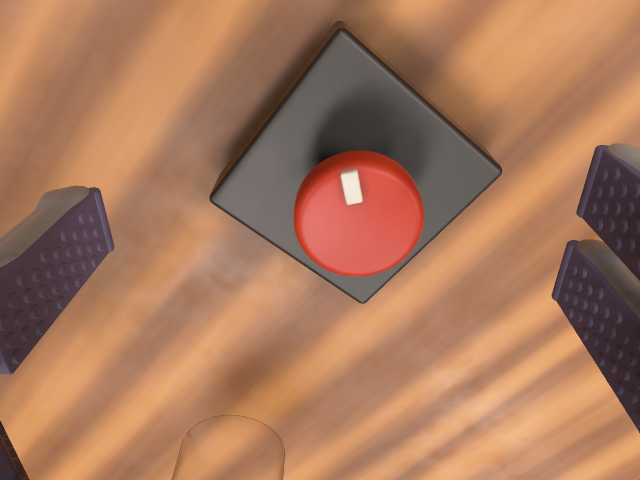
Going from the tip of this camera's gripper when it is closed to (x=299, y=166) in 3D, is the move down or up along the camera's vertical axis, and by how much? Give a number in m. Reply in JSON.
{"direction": "up", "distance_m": 0.025}

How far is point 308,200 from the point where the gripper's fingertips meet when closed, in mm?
46

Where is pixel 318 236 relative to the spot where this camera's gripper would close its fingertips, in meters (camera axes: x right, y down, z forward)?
(-0.005, 0.004, 0.052)

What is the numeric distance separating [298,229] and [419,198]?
0.147 feet

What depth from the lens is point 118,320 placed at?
0.918ft

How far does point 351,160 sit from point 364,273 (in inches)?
1.77

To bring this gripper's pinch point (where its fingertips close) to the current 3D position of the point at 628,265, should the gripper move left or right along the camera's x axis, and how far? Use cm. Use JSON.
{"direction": "right", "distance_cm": 6.0}

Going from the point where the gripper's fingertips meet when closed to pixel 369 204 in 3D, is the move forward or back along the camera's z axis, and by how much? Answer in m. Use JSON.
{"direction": "forward", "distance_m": 0.045}

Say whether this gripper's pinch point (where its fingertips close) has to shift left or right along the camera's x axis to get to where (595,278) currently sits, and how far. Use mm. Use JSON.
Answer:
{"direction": "right", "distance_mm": 60}

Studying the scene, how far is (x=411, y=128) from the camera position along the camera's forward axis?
7.74 inches

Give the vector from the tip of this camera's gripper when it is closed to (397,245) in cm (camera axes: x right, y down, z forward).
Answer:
(2.4, 0.7, 5.3)

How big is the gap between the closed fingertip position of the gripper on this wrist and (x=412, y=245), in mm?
62

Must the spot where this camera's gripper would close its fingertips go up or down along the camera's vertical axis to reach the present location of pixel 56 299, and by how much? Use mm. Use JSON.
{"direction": "down", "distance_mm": 18}

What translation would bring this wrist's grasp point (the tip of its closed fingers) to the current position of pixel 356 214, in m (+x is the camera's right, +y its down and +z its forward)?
(0.009, -0.004, 0.047)

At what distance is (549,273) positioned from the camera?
0.865 ft

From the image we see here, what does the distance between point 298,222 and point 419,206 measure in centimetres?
4.4

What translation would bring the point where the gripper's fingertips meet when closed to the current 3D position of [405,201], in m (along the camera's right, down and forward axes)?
(0.026, -0.009, 0.045)

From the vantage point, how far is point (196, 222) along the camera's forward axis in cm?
24.9

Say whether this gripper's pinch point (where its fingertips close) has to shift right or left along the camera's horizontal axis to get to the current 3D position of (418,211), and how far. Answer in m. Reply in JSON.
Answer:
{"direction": "right", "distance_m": 0.031}

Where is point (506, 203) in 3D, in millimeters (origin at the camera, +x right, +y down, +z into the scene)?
(91, -18, 244)
